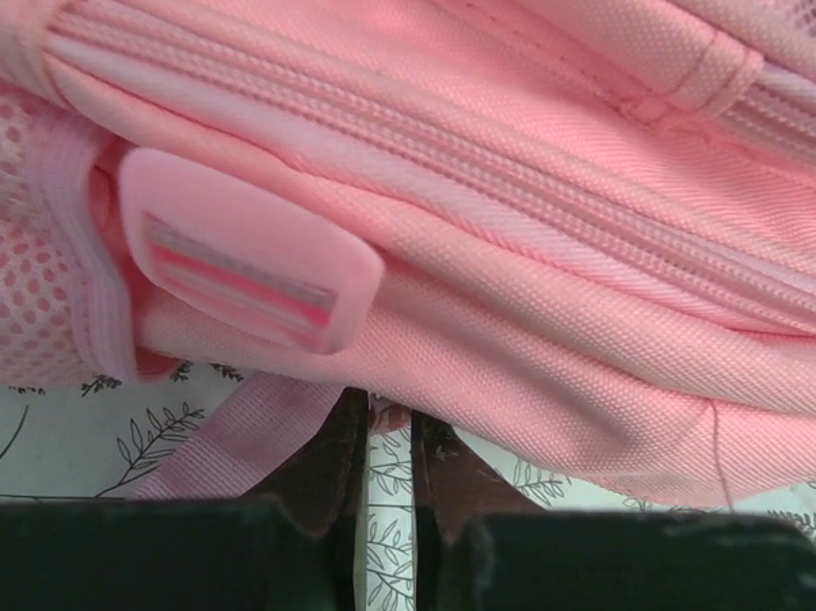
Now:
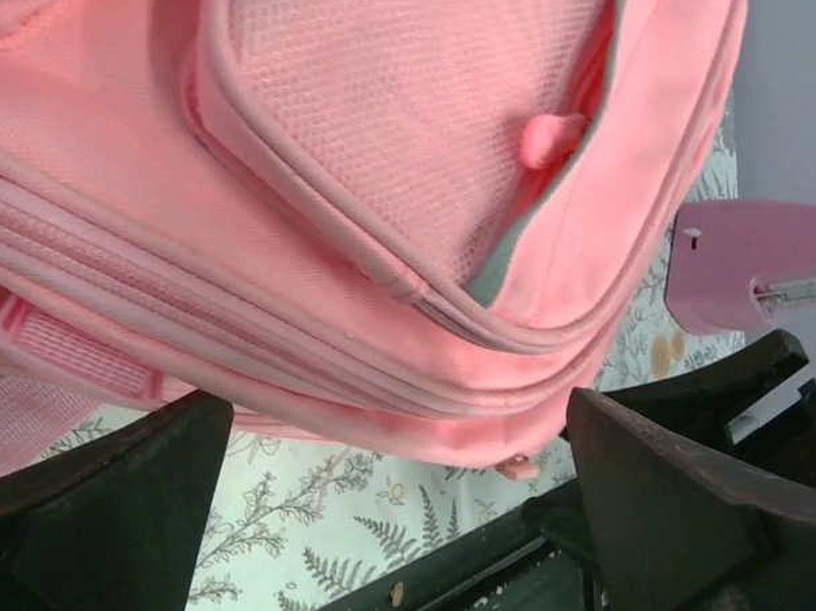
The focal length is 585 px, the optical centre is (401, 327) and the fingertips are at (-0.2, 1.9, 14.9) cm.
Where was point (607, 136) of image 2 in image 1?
out of view
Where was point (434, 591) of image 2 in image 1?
out of view
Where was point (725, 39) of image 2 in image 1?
out of view
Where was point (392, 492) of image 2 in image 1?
[808, 473]
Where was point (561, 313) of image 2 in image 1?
out of view
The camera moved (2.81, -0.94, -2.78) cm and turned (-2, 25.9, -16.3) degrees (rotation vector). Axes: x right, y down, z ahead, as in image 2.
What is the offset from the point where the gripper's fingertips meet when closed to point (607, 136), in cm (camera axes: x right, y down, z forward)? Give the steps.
Match in image 1: out of view, so can't triangulate
Depth ~ 17.4 cm
Right of the camera = (x - centre x) * depth / focal length = (607 - 401) * 17.4 / 585 = 6.1 cm
Down from the camera = (y - centre y) * depth / focal length = (136 - 327) * 17.4 / 585 = -5.7 cm
From the fingertips = (right, down, depth) - fingertips = (6.1, -5.7, 17.4) - (-0.2, 1.9, 14.9) = (6.3, -7.6, 2.5) cm
Would the fingertips close on that exact spot? no
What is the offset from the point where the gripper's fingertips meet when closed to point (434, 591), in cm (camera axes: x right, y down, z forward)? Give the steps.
Match in image 1: out of view, so can't triangulate
Depth ~ 31.7 cm
Right of the camera = (x - centre x) * depth / focal length = (434 - 401) * 31.7 / 585 = 1.8 cm
Down from the camera = (y - centre y) * depth / focal length = (591 - 327) * 31.7 / 585 = 14.3 cm
From the fingertips = (right, down, depth) - fingertips = (1.8, 14.3, 31.7) - (-0.2, 1.9, 14.9) = (2.0, 12.4, 16.8) cm
Would the fingertips close on that exact spot? no
